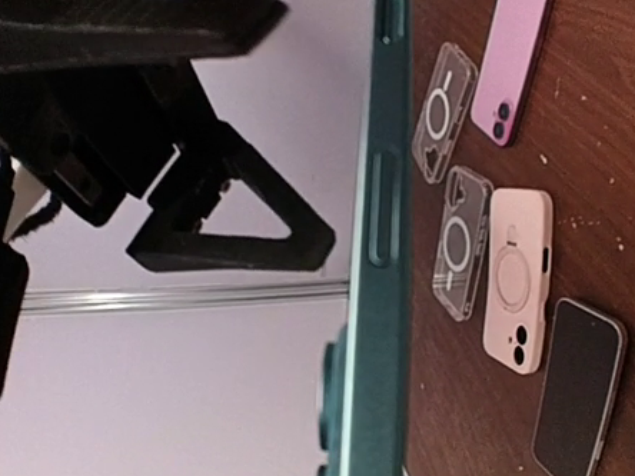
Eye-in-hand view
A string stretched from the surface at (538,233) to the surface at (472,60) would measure 19.9 cm.
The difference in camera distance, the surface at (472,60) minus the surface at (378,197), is 37.5 cm.
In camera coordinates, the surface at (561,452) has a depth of 30.9 cm.
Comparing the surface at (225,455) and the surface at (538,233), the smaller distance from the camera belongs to the surface at (538,233).
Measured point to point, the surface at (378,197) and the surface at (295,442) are 73.9 cm apart.
